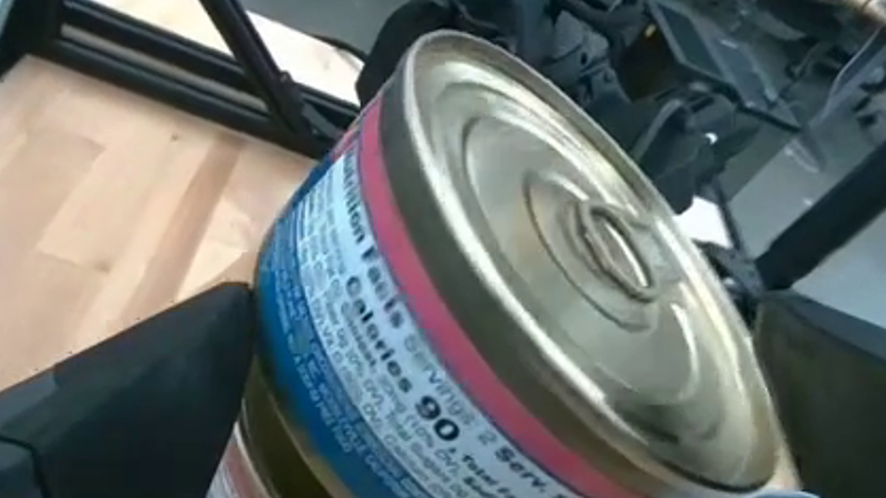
The horizontal offset in the image from the tool tip to the pink-banded tin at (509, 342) is 0.3 cm to the left.
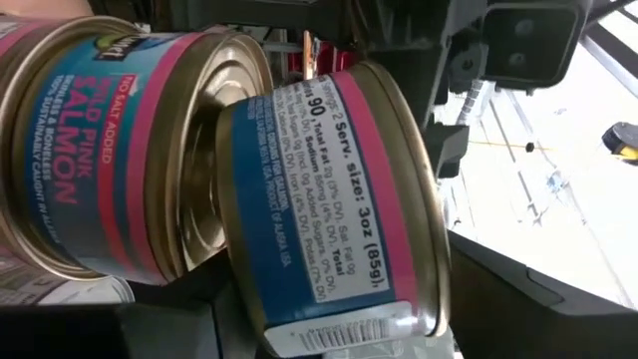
The horizontal offset in the image from the tool tip to the pink salmon tin at (110, 150) is 5.7 cm to the left.
